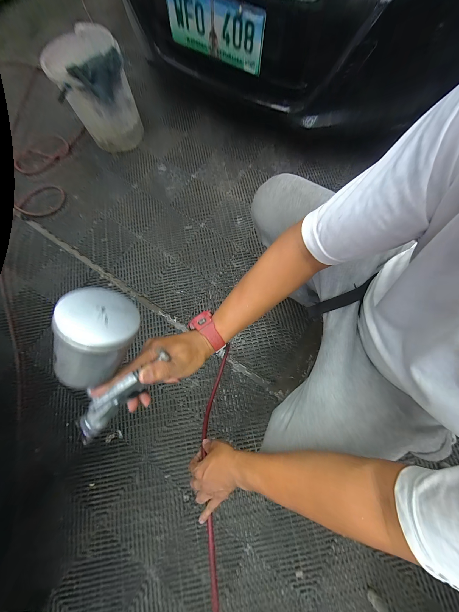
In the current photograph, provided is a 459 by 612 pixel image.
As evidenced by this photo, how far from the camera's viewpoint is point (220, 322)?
1.148ft

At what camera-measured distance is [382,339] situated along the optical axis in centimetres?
35.5

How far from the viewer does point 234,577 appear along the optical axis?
59.5 centimetres

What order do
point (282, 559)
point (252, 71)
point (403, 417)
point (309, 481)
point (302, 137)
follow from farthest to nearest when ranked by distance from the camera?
point (302, 137)
point (252, 71)
point (282, 559)
point (403, 417)
point (309, 481)

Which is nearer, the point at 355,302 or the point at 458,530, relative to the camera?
the point at 458,530

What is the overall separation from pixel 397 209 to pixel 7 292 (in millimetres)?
1257

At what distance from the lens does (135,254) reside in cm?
90.4

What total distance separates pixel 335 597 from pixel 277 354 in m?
0.666

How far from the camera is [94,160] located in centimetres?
102.7

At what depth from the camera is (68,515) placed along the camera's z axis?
63.7 centimetres

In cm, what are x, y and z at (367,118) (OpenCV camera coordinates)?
(52.2, -70.6, 78.6)

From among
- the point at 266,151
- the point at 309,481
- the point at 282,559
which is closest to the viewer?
the point at 309,481

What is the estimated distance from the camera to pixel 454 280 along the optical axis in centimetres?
21.3

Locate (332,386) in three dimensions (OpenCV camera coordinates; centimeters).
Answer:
(20.3, 15.9, 41.2)

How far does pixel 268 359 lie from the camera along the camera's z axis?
30.28 inches

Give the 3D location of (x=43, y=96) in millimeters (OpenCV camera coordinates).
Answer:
(-1129, -1273, 1269)

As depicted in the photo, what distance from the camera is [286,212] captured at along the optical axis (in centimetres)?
40.3

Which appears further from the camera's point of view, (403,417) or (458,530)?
(403,417)

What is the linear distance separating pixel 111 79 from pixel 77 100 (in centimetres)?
17.5

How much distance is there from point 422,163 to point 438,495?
0.322m

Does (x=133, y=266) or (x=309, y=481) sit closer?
(x=309, y=481)

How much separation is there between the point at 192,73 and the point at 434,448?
143.5 cm

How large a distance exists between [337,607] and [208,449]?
60.7 centimetres
